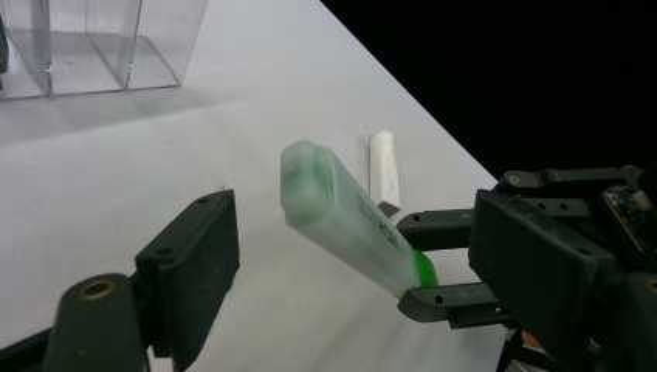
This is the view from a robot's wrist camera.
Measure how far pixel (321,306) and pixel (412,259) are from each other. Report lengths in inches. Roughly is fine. Around 4 inches.
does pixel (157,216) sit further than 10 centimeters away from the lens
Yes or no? yes
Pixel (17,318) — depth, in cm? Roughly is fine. Somewhere near 13 centimeters.
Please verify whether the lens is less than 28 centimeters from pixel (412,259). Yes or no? yes
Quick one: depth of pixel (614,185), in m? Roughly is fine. Looks like 0.16 meters.
